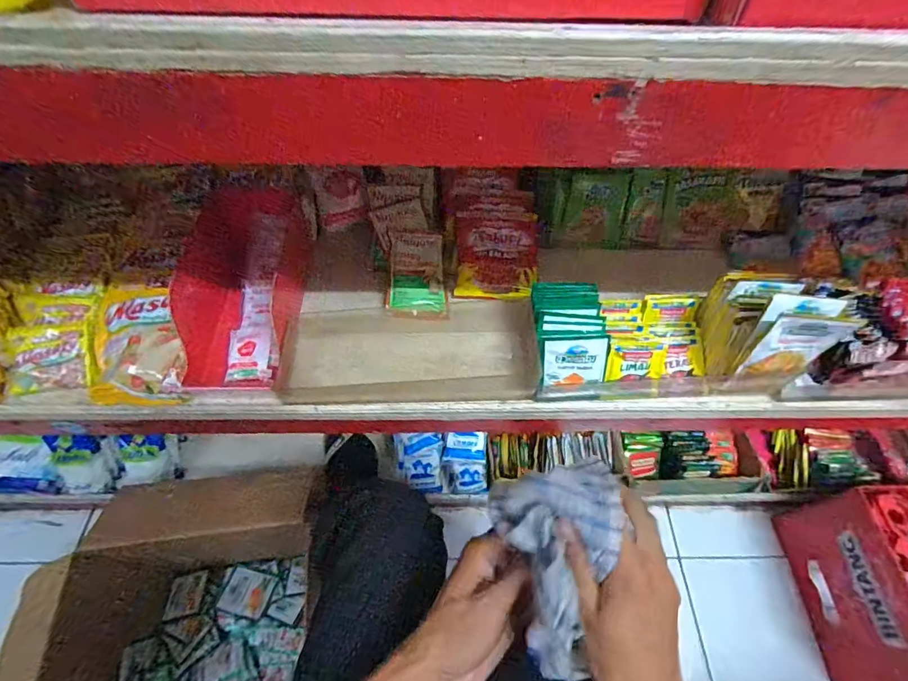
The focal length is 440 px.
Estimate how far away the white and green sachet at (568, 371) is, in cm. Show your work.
Edges: (540, 365), (606, 365)
Real size ≈ 7.7 cm
Size in pixels = 606 - 540 = 66 px
Depth = focal length × real size / size in pixels = 440 × 7.7 / 66 = 51.3 cm
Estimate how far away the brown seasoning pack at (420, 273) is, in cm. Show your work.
Edges: (416, 231), (416, 316)
Real size ≈ 11.7 cm
Size in pixels = 316 - 231 = 85 px
Depth = focal length × real size / size in pixels = 440 × 11.7 / 85 = 60.6 cm
